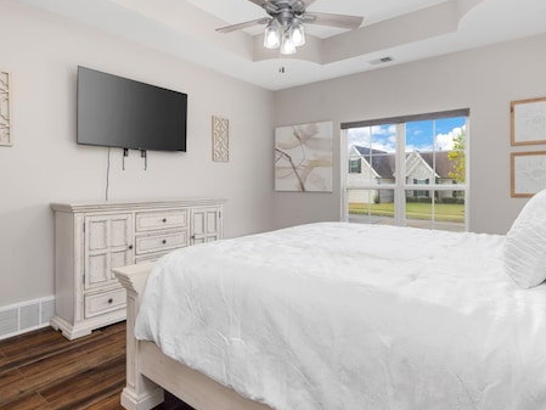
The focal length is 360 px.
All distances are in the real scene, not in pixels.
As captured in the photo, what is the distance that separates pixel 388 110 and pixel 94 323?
3.69 m

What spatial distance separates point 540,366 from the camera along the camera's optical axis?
2.79ft

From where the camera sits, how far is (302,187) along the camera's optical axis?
4936mm

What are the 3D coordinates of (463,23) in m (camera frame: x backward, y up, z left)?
(-3.03, 1.58, -1.66)

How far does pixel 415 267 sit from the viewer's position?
152 cm

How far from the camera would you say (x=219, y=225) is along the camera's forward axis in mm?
3837

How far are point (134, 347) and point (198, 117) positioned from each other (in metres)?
2.93

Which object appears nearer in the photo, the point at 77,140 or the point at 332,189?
the point at 77,140

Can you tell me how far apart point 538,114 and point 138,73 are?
386 centimetres

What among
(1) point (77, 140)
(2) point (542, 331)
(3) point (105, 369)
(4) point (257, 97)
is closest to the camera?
(2) point (542, 331)

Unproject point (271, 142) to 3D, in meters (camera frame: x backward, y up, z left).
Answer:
(-5.21, 0.92, 0.02)

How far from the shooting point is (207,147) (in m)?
4.31

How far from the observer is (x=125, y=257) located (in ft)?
9.94

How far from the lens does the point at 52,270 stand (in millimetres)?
3024

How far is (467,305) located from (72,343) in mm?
2668

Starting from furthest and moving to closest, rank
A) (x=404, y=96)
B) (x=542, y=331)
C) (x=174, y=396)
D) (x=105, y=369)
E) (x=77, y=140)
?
(x=404, y=96)
(x=77, y=140)
(x=105, y=369)
(x=174, y=396)
(x=542, y=331)

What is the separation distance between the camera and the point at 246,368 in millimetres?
1349

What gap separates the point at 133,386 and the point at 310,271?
1162mm

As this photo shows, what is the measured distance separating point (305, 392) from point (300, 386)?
0.02 m

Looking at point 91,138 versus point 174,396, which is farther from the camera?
point 91,138

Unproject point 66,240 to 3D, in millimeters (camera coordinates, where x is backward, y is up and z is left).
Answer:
(-2821, -270, 1622)

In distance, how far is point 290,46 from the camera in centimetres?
233

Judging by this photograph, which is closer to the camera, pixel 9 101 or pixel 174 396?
pixel 174 396
